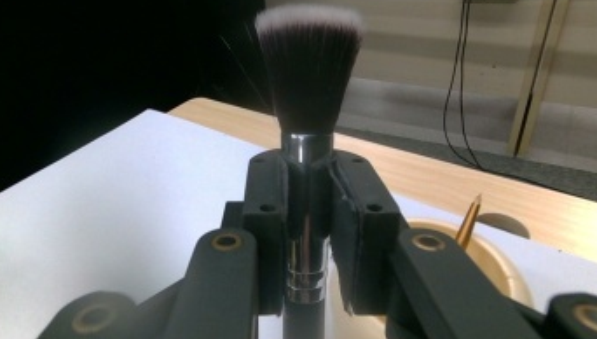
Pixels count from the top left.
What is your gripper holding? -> It is holding a makeup brush with its bristles pointing up.
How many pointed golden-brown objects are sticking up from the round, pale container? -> There is one.
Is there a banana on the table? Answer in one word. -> No
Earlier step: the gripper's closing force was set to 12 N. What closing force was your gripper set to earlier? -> It was set to 12 N.
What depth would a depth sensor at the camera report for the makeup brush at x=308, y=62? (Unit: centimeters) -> 7.4
